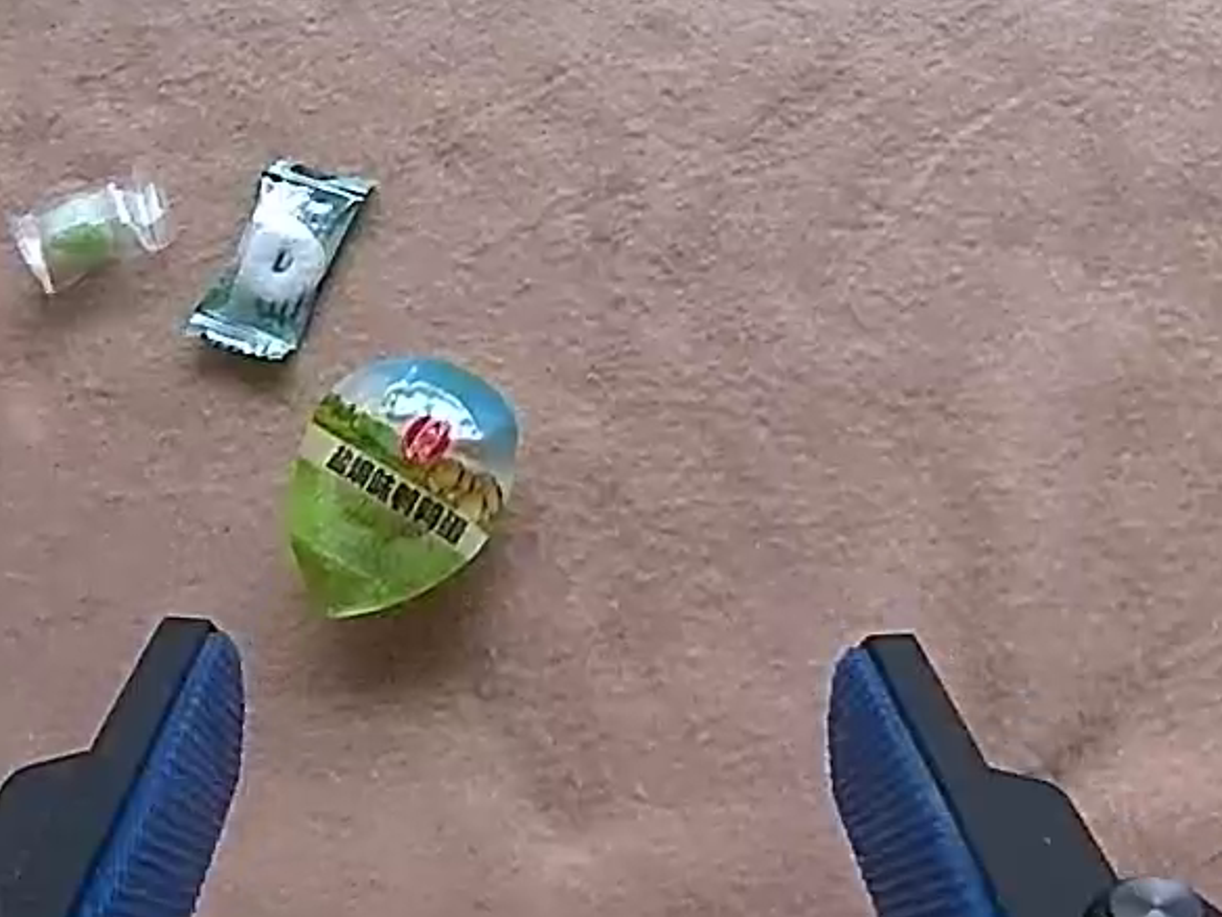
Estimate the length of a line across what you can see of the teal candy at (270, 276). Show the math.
Actual size ≈ 4.5 cm
Edge pixels: (232, 355), (322, 172)
Size in the image = sqrt((322 - 232)^2 + (355 - 172)^2) = 204 px
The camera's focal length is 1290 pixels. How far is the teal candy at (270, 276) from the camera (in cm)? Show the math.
Depth = focal length * actual size / size in the image = 1290 * 4.5 / 204 = 28.5 cm
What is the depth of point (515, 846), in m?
0.222
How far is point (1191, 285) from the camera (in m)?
0.233
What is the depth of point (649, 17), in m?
0.283
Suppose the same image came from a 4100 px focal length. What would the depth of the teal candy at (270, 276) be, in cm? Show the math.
Depth = focal length * actual size / size in the image = 4100 * 4.5 / 204 = 90.4 cm
